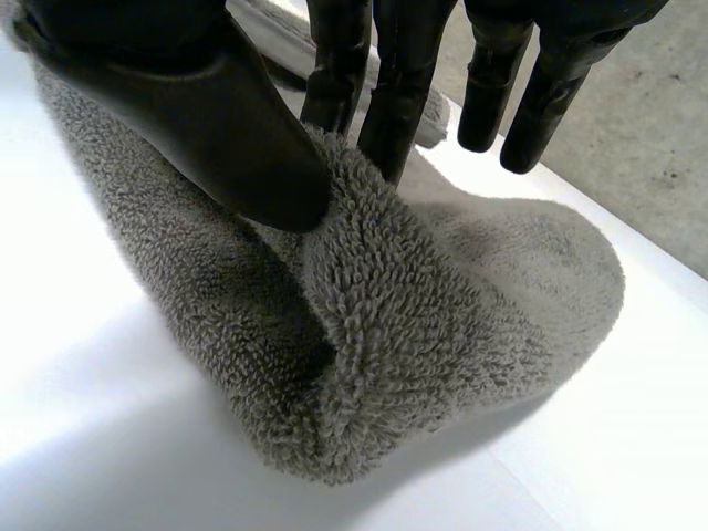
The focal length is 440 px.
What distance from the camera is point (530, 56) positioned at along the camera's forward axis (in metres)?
0.623

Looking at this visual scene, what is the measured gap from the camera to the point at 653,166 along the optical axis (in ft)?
1.813

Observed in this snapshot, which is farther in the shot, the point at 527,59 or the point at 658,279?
the point at 527,59

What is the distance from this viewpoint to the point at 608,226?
0.527m

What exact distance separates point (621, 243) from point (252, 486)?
506mm

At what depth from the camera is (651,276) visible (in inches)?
17.12

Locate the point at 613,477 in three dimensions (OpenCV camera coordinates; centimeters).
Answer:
(10.5, 8.6, 17.2)

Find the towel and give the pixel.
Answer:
[444,332]

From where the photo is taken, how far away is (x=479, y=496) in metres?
0.139

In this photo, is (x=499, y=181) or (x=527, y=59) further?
(x=527, y=59)

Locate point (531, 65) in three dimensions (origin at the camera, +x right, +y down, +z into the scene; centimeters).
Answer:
(26.1, -28.3, 62.4)

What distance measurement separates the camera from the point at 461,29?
0.682m

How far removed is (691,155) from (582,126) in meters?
0.132

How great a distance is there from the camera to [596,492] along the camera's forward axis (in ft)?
0.532

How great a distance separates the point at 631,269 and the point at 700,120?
246 mm

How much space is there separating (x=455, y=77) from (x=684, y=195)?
36.6 centimetres

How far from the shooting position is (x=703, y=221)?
1.738 feet
